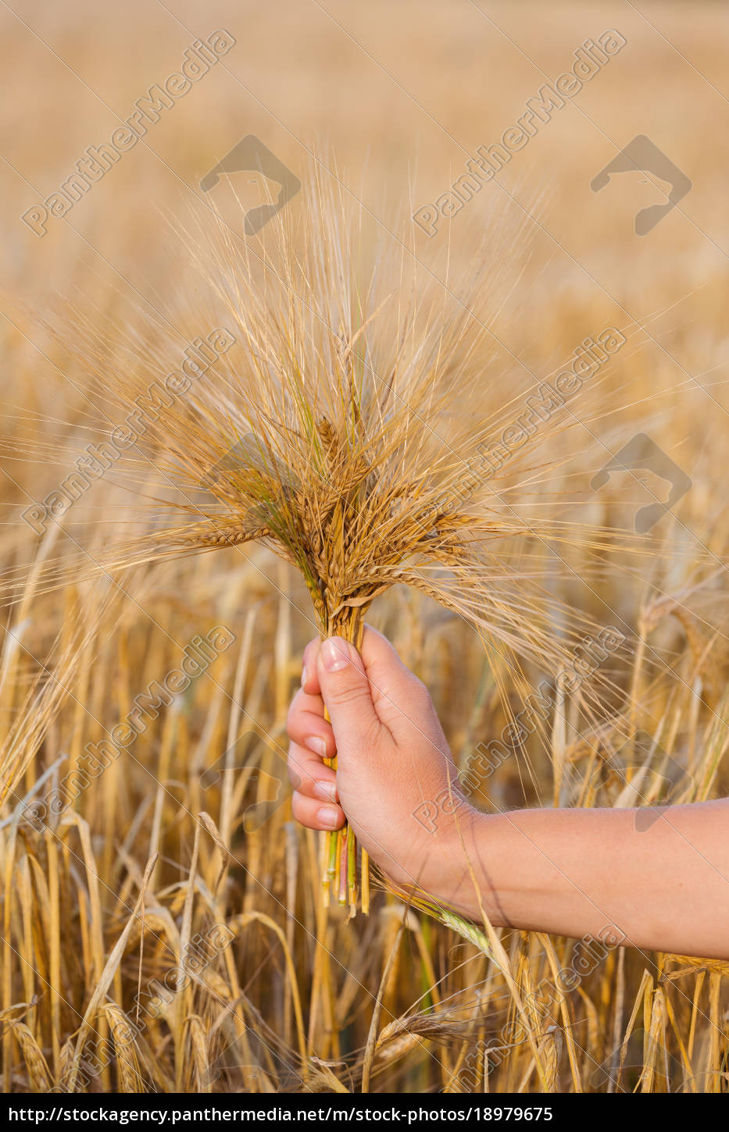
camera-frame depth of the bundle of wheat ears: 551 mm
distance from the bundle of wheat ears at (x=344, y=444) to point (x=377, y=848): 187 mm
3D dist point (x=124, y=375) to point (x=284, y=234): 100 mm
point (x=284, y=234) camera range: 539 mm
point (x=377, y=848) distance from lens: 563 mm
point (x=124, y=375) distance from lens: 566 mm
